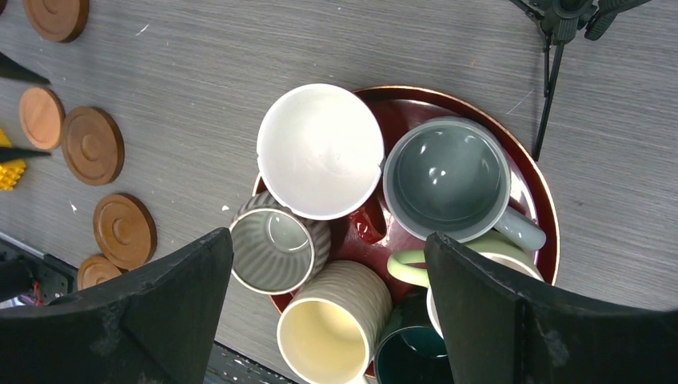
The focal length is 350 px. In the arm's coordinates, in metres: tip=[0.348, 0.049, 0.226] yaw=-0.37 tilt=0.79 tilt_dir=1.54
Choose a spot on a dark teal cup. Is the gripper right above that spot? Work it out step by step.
Dark teal cup: at (410, 356)
Spot straight below the gripper: (381, 199)
Gap right in the image ≈ 0.020 m
Gap up in the image ≈ -0.171 m
Image right, in the arm's axes = (cos(yaw), sin(yaw)) = (cos(-0.37), sin(-0.37)) = (0.932, -0.362)
Image up, in the arm's axes = (-sin(yaw), cos(yaw)) = (0.362, 0.932)
Move = gap right · image right + gap up · image up = 0.020 · (0.932, -0.362) + (-0.171) · (0.362, 0.932) = (-0.043, -0.167) m
New position = tip + move = (0.348, 0.049) + (-0.043, -0.167) = (0.305, -0.118) m
Length of the move = √((-0.043)² + (-0.167)²) = 0.172 m
Lined up (within 0.02 m)? 0.172 ≥ 0.02, so no
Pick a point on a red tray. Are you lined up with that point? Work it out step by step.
Red tray: at (403, 106)
Spot straight below the gripper: (381, 199)
Gap right in the image ≈ 0.005 m
Gap up in the image ≈ 0.078 m
Image right, in the arm's axes = (cos(yaw), sin(yaw)) = (cos(-0.37), sin(-0.37)) = (0.932, -0.362)
Image up, in the arm's axes = (-sin(yaw), cos(yaw)) = (0.362, 0.932)
Move = gap right · image right + gap up · image up = 0.005 · (0.932, -0.362) + 0.078 · (0.362, 0.932) = (0.033, 0.071) m
New position = tip + move = (0.348, 0.049) + (0.033, 0.071) = (0.381, 0.120) m
Length of the move = √(0.033² + 0.071²) = 0.078 m
Lined up (within 0.02 m)? 0.078 ≥ 0.02, so no
